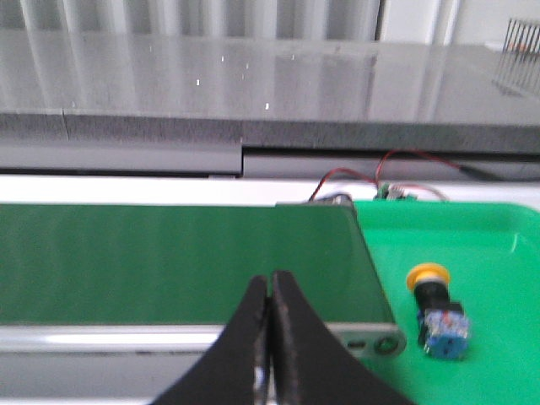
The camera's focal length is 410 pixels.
Along the gripper's pointing direction, how far is the fingertip plane from the green tray at pixel x=486, y=244?
A. 19.6 centimetres
B. 91.3 centimetres
C. 32.7 centimetres
D. 54.7 centimetres
Answer: C. 32.7 centimetres
How much left-right adjustment before the fingers are lined up with the green tray at pixel x=486, y=244?
A. 24.2 centimetres to the left
B. 24.2 centimetres to the right
Answer: B. 24.2 centimetres to the right
